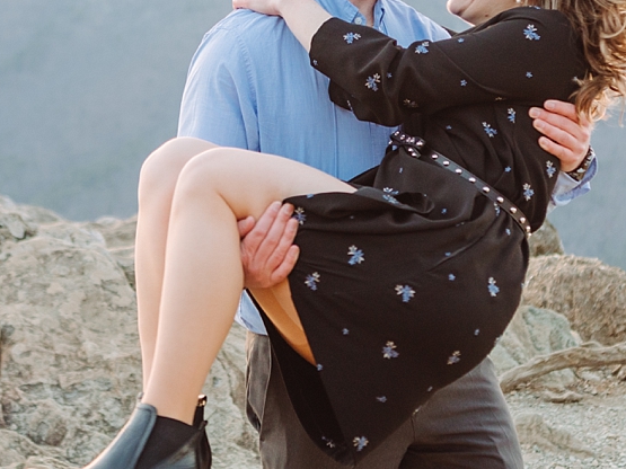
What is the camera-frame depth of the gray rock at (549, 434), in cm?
457.8
